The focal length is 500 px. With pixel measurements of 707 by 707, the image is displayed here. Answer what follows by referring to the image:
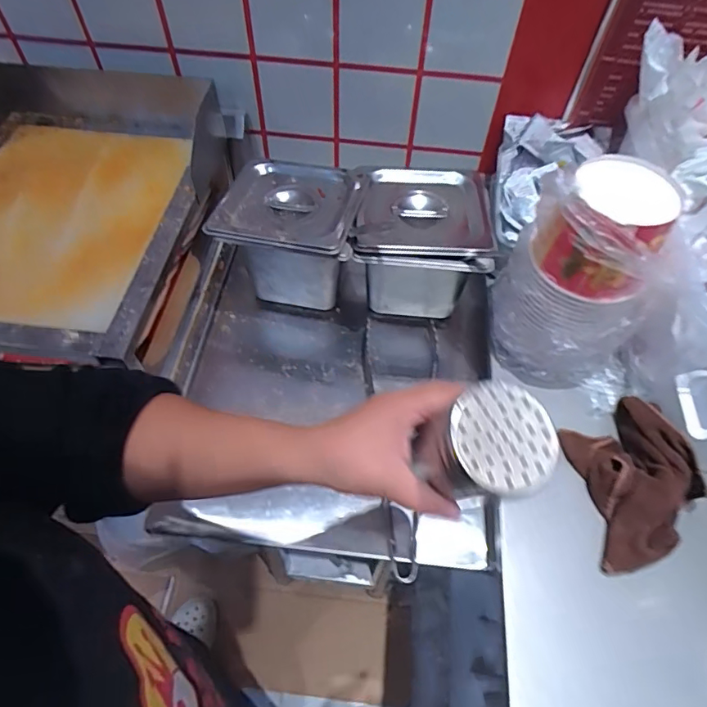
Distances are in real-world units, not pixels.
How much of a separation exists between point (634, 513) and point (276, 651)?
3.217 ft

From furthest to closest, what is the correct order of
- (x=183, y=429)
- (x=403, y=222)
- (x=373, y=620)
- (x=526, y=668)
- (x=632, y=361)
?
(x=373, y=620) > (x=403, y=222) > (x=632, y=361) > (x=526, y=668) > (x=183, y=429)

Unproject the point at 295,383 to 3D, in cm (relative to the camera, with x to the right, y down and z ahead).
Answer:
(-7.8, 4.0, 67.7)

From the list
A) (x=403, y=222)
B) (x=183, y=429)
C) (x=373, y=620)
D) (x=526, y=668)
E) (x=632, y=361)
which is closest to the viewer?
(x=183, y=429)

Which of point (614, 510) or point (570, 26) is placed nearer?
point (614, 510)

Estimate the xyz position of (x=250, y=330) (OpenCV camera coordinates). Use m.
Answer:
(-0.148, -0.034, 0.718)

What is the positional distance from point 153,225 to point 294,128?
1.046 feet

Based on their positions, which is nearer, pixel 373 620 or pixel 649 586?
pixel 649 586

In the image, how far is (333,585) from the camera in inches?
49.16

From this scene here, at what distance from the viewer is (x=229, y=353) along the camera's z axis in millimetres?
698

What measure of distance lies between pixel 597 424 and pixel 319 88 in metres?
0.612

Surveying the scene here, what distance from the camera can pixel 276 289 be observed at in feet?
2.312

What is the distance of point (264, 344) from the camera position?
2.317 ft

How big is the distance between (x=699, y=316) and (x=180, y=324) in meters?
0.620

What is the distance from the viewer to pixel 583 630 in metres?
0.508

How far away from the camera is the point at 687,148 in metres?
0.565

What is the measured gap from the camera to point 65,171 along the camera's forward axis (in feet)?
2.368

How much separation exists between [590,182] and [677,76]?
9.55 inches

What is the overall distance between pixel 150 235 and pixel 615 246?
53.5 centimetres

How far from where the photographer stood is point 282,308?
74.0cm

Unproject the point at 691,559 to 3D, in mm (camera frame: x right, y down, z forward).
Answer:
(346, 210, 512)

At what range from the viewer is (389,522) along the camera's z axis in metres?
0.557

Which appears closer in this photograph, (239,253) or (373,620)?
(239,253)
